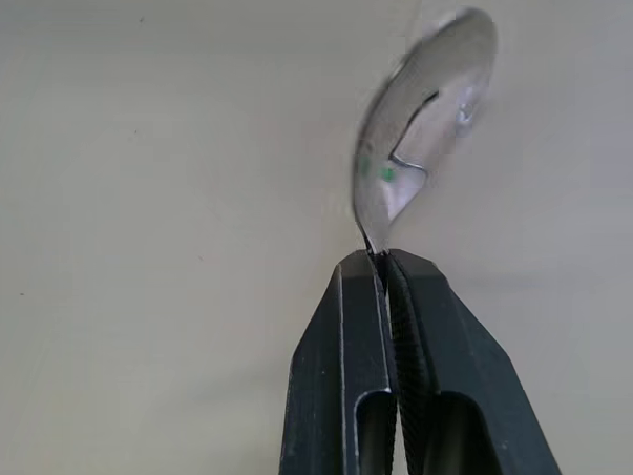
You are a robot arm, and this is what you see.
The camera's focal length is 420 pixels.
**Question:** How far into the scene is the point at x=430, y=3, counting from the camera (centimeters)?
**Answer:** Approx. 10.5 centimeters.

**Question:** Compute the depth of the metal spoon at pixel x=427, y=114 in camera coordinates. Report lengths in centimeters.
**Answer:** Approx. 10.7 centimeters.

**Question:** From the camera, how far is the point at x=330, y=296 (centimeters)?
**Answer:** Approx. 7.6 centimeters.

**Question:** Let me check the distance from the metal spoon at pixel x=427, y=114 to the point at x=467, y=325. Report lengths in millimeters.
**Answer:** Approx. 61 millimeters.

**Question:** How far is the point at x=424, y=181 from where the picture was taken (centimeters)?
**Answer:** Approx. 10.8 centimeters.

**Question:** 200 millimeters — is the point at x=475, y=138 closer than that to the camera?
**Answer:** Yep.

